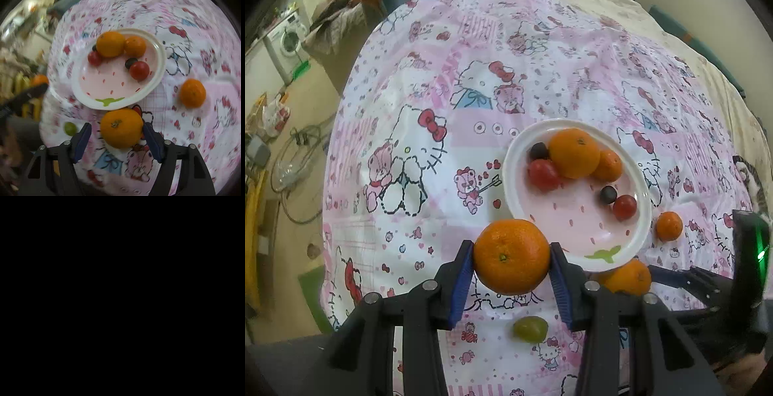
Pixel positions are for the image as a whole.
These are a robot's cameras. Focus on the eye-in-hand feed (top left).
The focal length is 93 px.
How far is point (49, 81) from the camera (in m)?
0.245
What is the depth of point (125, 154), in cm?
13.0
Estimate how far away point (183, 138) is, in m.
0.102
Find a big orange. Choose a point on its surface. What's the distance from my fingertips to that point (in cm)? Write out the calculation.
Where the fingertips would meet: at (117, 125), depth ≈ 12.9 cm
Big orange: at (121, 128), depth ≈ 10.5 cm
Forward = object depth - fingertip depth = 10.5 - 12.9 = -2.4 cm
Right of the fingertips ≈ 0.4 cm
Down from the fingertips ≈ -0.4 cm
Distance = sqrt(forward^2 + right^2 + down^2) = sqrt((-2.4)^2 + 0.4^2 + (-0.4)^2) = 2.5 cm
